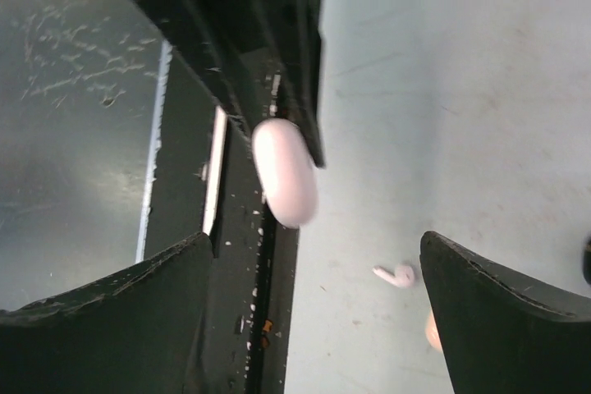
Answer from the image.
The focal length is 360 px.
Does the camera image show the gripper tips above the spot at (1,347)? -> Yes.
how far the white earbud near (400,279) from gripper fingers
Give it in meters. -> 0.157 metres.
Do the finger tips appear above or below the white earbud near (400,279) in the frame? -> Above.
